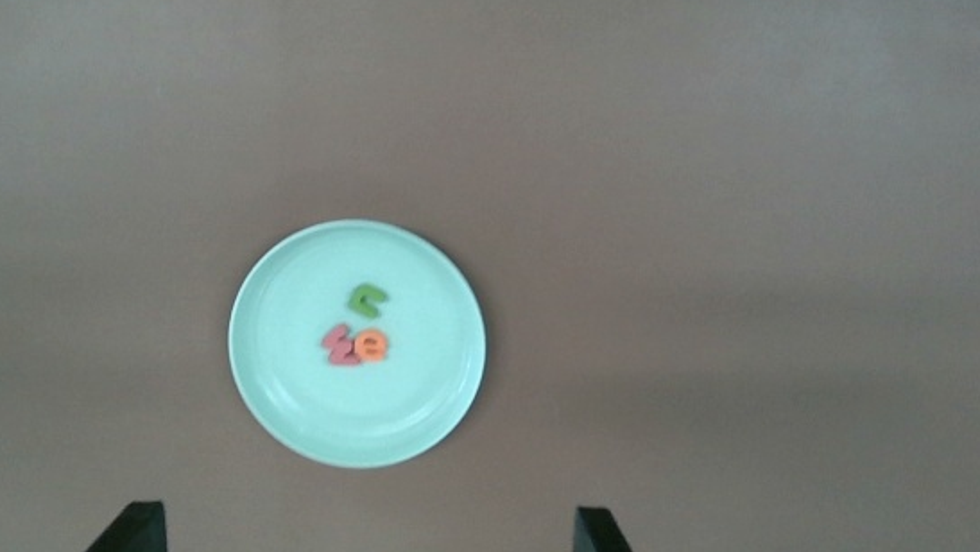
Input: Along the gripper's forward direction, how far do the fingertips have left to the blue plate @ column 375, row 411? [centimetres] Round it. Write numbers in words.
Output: thirty-nine centimetres
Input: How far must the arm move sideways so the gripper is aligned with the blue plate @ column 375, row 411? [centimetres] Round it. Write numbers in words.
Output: two centimetres left
